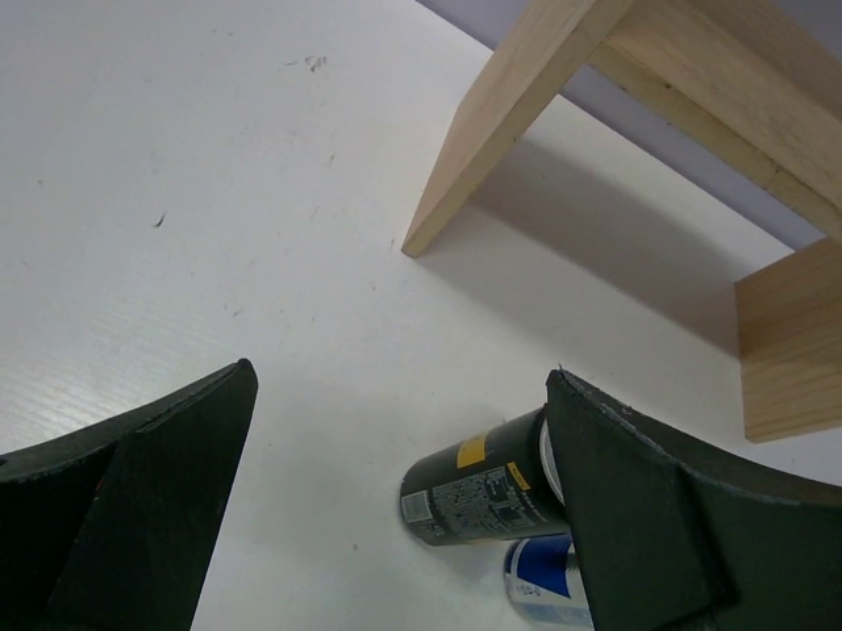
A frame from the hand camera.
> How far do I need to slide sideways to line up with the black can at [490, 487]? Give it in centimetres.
4cm to the right, roughly.
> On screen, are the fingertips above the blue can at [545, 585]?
Yes.
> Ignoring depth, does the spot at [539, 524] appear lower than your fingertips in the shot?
Yes.
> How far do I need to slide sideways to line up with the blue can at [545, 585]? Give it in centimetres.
8cm to the right, roughly.
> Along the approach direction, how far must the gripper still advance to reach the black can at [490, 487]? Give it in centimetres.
Still 1cm.
